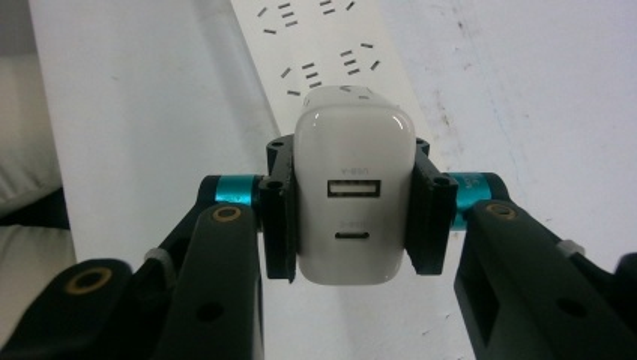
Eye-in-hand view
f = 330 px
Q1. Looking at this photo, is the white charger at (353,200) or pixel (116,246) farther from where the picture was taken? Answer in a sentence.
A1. The more distant is pixel (116,246).

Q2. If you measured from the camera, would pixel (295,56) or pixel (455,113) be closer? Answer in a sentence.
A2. Pixel (295,56) is closest.

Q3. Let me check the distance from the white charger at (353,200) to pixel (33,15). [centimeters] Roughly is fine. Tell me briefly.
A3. approx 27 cm

